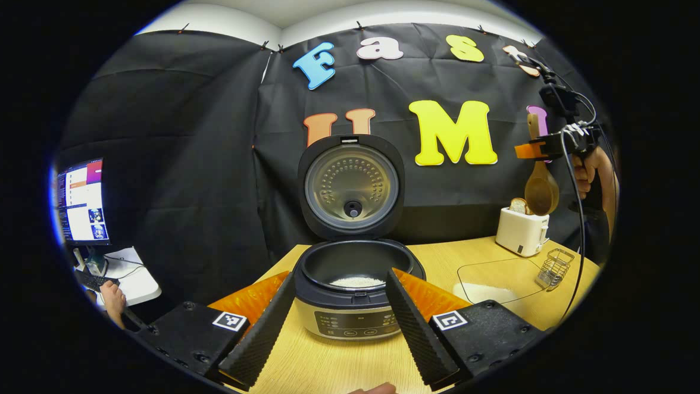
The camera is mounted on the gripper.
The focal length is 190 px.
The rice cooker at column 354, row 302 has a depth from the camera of 193 millimetres.
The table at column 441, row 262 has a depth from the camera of 505 millimetres.
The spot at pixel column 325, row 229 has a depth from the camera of 406 millimetres.
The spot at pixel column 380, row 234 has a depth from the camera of 415 millimetres.
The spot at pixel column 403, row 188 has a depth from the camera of 378 millimetres.
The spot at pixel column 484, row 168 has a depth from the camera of 561 millimetres.
